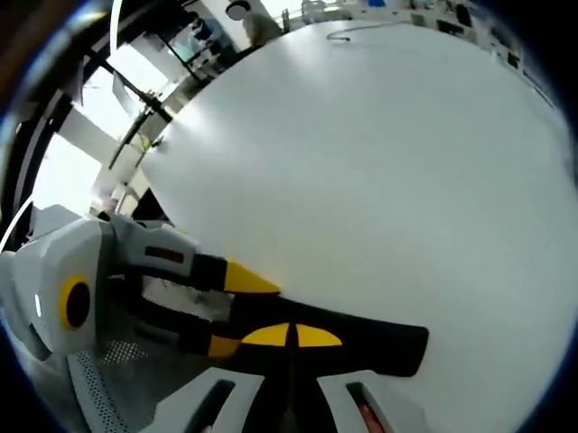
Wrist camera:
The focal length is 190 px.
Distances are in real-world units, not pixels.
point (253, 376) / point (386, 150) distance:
20.4 centimetres
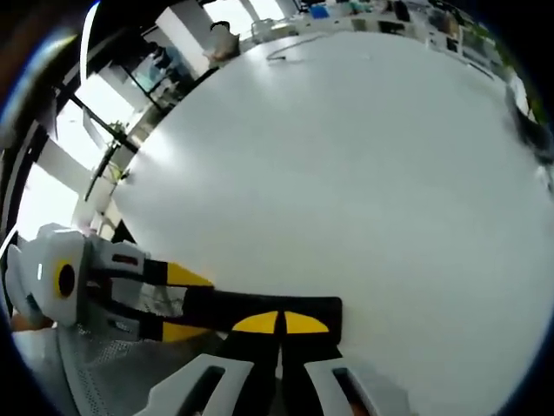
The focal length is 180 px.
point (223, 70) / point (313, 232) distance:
90.8 centimetres
